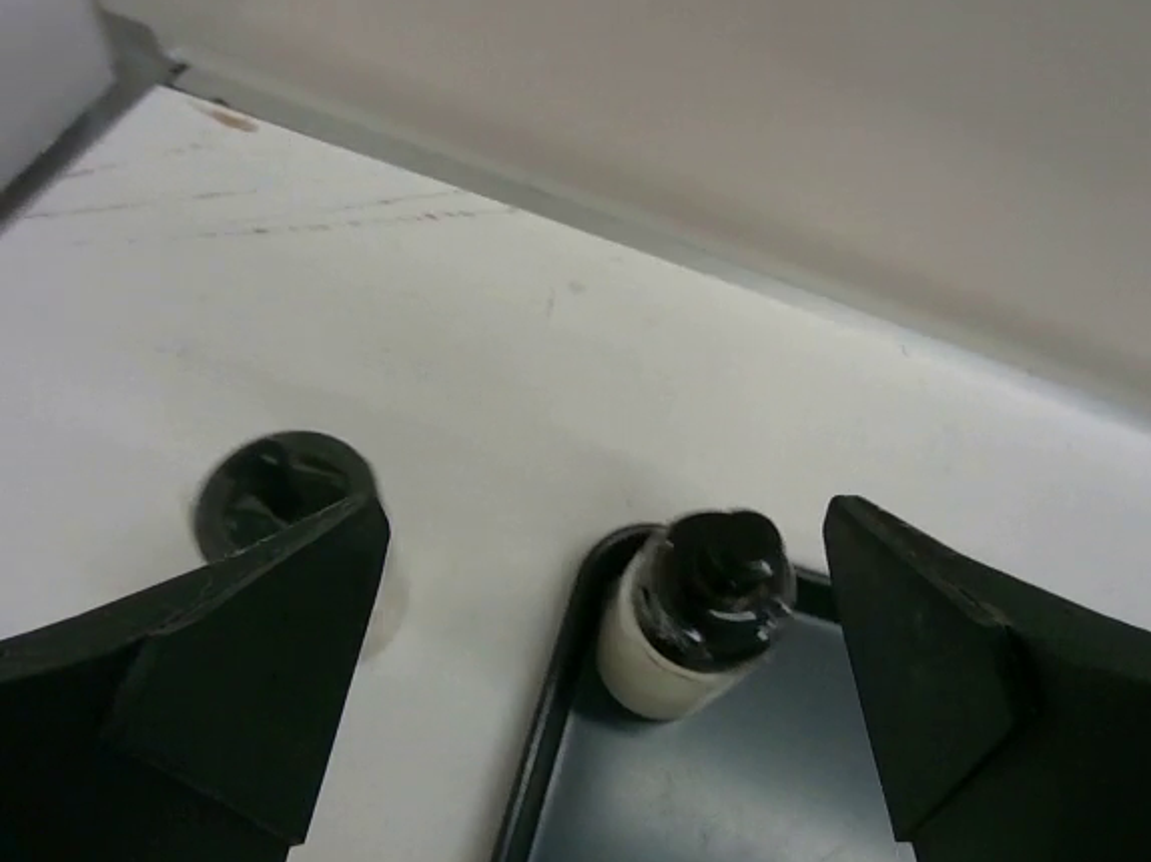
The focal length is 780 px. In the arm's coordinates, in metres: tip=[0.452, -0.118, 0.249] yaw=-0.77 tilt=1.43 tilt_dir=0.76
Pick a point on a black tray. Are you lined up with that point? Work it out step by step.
Black tray: at (746, 798)
Spot straight below the gripper: (502, 737)
Error right in the image ≈ 0.112 m
Error up in the image ≈ -0.024 m
Image right, in the arm's axes = (cos(yaw), sin(yaw)) = (cos(-0.77), sin(-0.77)) = (0.718, -0.696)
Image up, in the arm's axes = (-sin(yaw), cos(yaw)) = (0.696, 0.718)
Move = error right × image right + error up × image up = 0.112 × (0.718, -0.696) + (-0.024) × (0.696, 0.718) = (0.064, -0.095) m
Target = tip + move = (0.452, -0.118) + (0.064, -0.095) = (0.516, -0.213) m
Distance to move = √(0.064² + (-0.095)²) = 0.115 m
Lined up (within 0.02 m)? 0.115 ≥ 0.02, so no
